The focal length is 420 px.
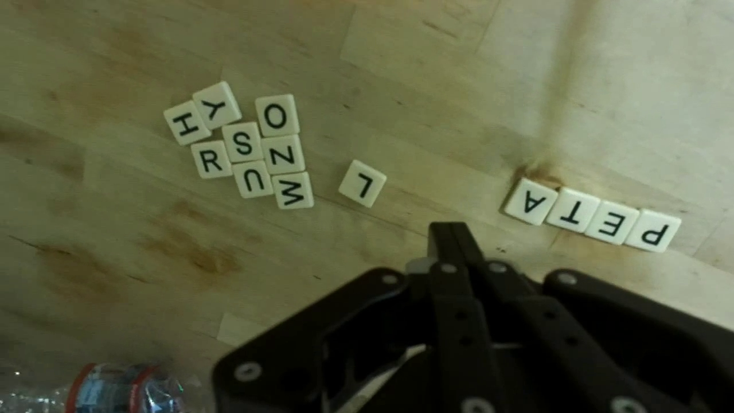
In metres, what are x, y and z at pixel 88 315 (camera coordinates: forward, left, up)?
(0.272, 0.182, -0.069)

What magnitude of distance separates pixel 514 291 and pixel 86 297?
0.881 ft

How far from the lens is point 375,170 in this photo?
206 millimetres

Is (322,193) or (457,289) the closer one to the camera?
(457,289)

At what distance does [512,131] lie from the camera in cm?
19.1

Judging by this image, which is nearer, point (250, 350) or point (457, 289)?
point (250, 350)

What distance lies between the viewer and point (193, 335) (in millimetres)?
266

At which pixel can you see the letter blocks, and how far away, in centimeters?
[574,211], 19.7 centimeters

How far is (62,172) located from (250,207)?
10.9 cm

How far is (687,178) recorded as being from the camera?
187mm

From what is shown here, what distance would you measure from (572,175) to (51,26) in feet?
0.842

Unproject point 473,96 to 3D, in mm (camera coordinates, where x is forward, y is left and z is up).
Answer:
(187, -46, 50)

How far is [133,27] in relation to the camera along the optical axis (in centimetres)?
19.7

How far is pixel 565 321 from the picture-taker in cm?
9.5

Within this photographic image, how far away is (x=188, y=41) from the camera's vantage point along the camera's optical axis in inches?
7.71

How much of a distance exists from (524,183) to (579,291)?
0.090 m

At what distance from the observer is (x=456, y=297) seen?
0.105 metres

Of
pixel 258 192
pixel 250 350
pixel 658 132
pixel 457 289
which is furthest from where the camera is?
pixel 258 192
